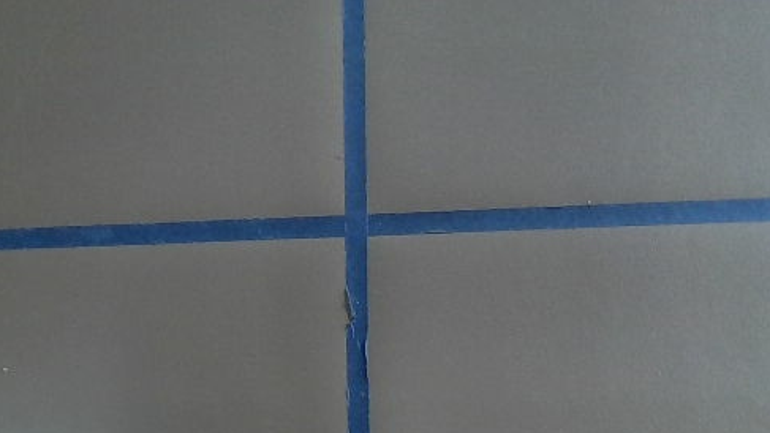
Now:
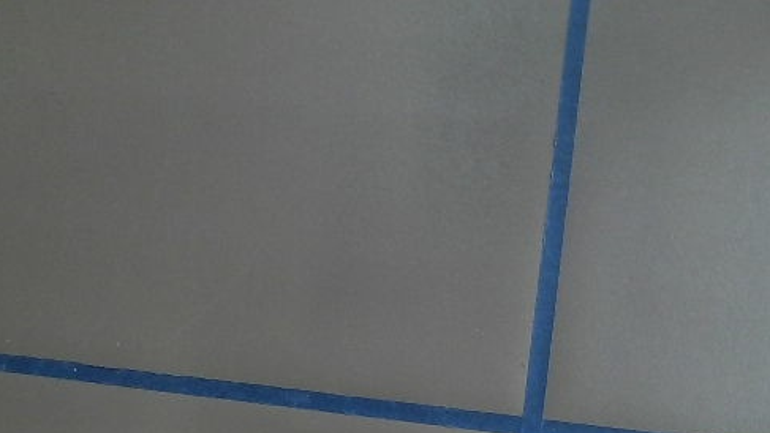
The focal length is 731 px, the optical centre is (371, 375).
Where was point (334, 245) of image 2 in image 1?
[113, 58]
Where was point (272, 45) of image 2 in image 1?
out of view
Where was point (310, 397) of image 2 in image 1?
[112, 231]
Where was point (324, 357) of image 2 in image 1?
[121, 185]
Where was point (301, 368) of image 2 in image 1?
[97, 201]
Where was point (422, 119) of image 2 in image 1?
out of view
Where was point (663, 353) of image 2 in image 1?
[488, 119]
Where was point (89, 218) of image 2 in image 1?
out of view
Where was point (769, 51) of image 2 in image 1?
out of view
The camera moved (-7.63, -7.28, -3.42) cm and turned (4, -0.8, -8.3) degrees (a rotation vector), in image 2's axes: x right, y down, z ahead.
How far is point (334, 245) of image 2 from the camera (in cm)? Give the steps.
In image 1: (113, 58)
Lens distortion: small
Corrected for the turn = (113, 58) rotated by (-4, 0.8, 8.3) degrees = (175, 86)
Shift in x = 175 - 334 = -159 px
Pixels from centre = 175 - 371 = -196 px
Depth = (focal length * move right - pixels from centre * move ahead) / shift = (731 * (-7.63) - (-196) * (-3.42)) / (-159) = (-5577.53 - 670.32) / (-159) = -6247.85 / (-159) = 39.3 cm
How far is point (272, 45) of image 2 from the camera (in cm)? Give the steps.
In image 1: out of view, so can't triangulate
Estimated depth ~ 40.6 cm
